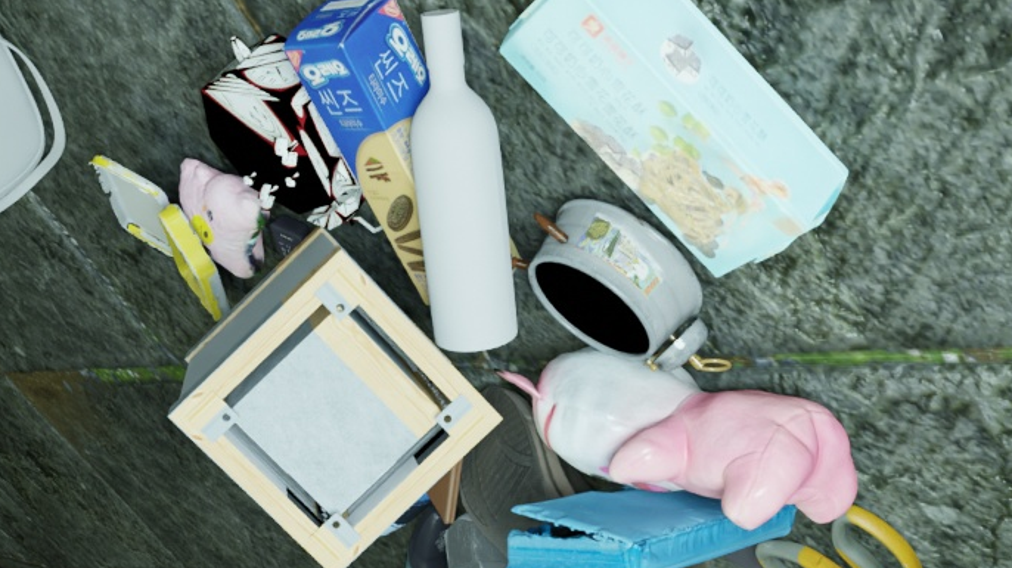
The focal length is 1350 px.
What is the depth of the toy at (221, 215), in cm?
104.9
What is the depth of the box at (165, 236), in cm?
110.5
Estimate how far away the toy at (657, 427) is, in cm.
85.0
